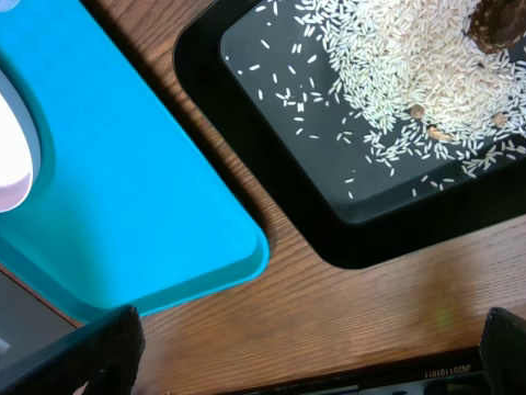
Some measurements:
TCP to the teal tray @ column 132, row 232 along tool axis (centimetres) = 21.7
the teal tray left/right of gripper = left
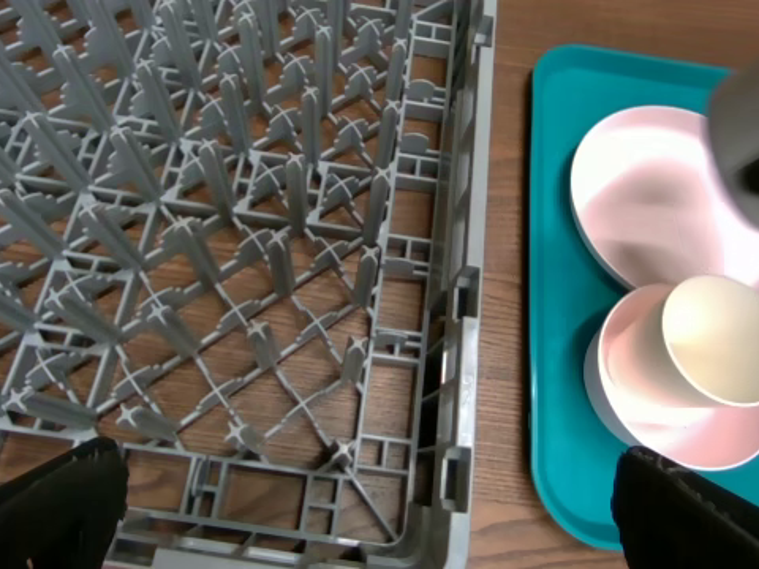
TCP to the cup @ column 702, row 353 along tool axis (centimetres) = 17.4
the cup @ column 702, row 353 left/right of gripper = right
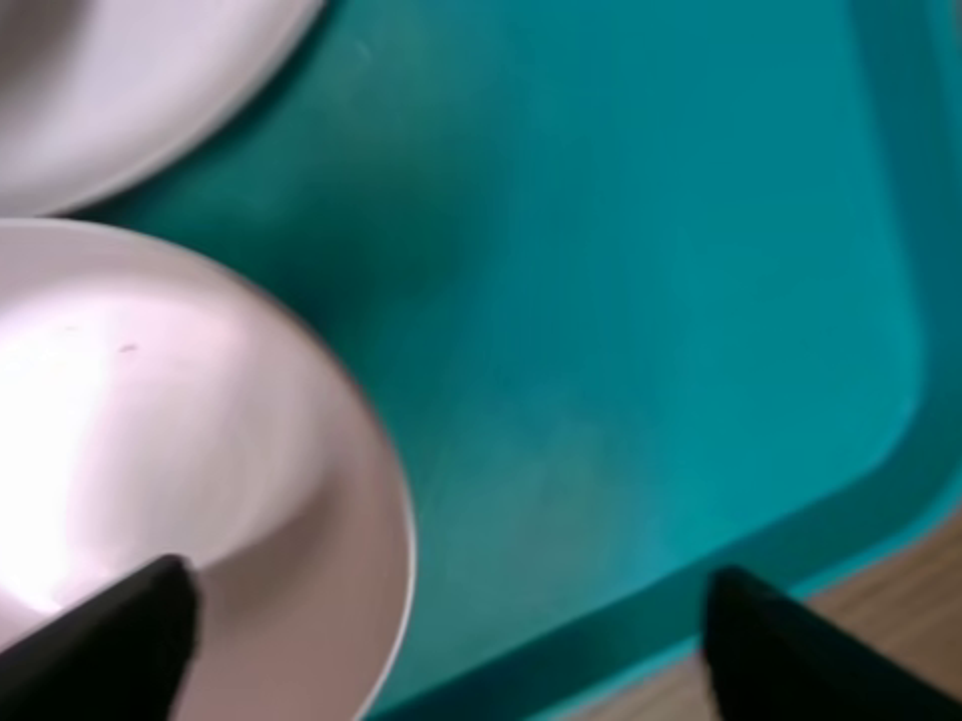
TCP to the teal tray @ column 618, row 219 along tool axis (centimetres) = 8.8
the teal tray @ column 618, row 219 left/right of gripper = right
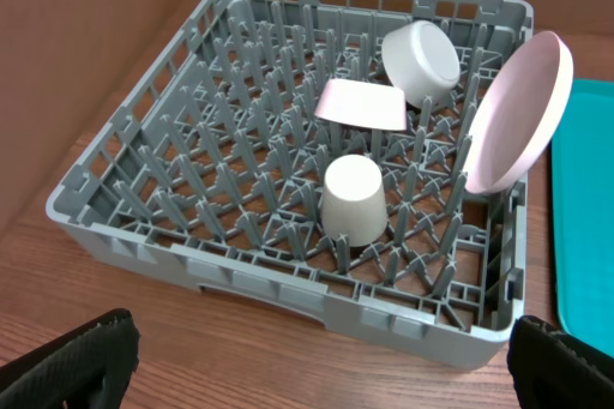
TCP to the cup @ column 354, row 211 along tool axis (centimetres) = 27.2
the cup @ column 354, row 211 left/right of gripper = right
